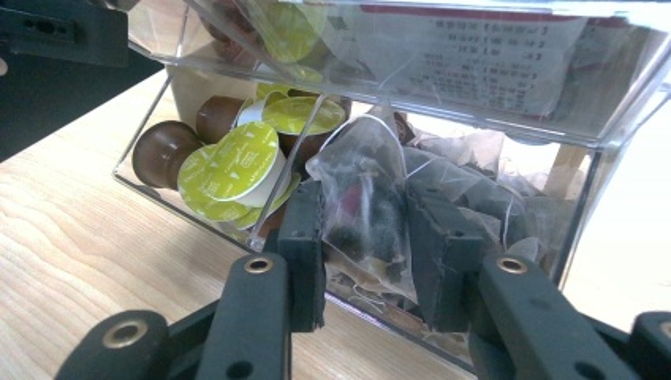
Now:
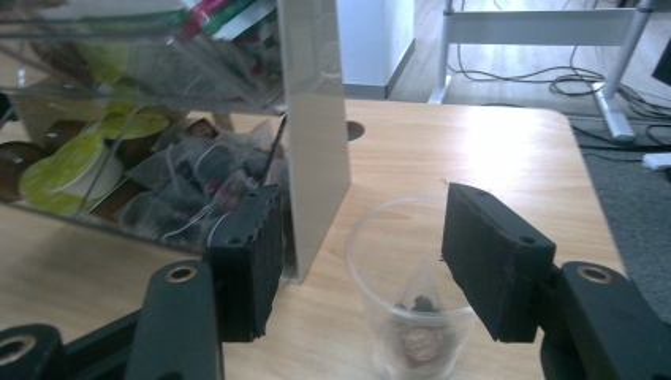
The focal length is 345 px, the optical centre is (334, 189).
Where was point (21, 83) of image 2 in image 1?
[179, 51]
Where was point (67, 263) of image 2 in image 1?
[210, 264]
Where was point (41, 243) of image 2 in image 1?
[182, 230]
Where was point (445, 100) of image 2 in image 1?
hidden
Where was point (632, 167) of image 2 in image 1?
out of view
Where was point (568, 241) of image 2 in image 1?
out of view
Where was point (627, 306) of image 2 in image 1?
on the gripper
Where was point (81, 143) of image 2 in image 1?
[248, 136]
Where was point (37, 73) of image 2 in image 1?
[201, 41]
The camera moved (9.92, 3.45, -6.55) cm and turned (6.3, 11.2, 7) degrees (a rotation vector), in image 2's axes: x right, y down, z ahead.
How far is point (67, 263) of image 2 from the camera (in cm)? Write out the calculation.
In image 1: (210, 264)
Lens distortion: small
Without the rotation = (210, 264) rotated by (-6.3, -11.2, -7) degrees = (135, 336)
Parallax in y = 336 - 263 = 73 px
Pixels from centre = 336 - 189 = 147 px
Depth = (focal length * move down - pixels from centre * move ahead) / parallax = (345 * 3.45 - 147 * (-6.55)) / 73 = (1190.25 - (-962.85)) / 73 = 2153.1 / 73 = 29.5 cm
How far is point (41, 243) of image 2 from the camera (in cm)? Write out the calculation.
In image 1: (182, 230)
Lens distortion: small
Without the rotation = (182, 230) rotated by (-6.3, -11.2, -7) degrees = (98, 302)
Parallax in y = 302 - 243 = 59 px
Pixels from centre = 302 - 189 = 113 px
Depth = (focal length * move down - pixels from centre * move ahead) / parallax = (345 * 3.45 - 113 * (-6.55)) / 59 = (1190.25 - (-740.15)) / 59 = 1930.4 / 59 = 32.7 cm
